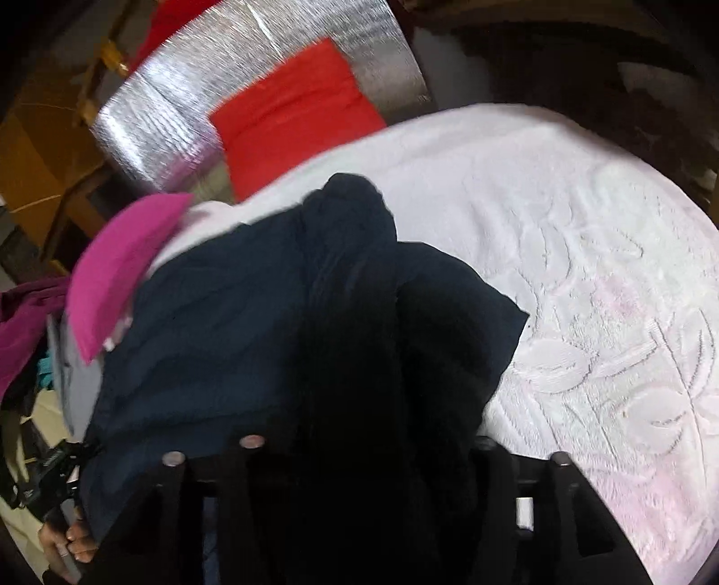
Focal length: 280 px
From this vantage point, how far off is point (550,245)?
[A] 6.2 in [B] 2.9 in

A

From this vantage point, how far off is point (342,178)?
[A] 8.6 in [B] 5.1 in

A

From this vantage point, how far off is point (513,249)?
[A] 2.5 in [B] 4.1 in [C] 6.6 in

C

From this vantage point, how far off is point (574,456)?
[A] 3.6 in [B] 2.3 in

A

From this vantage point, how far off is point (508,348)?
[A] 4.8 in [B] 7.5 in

A

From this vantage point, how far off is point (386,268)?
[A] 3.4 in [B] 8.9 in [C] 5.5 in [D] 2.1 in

C

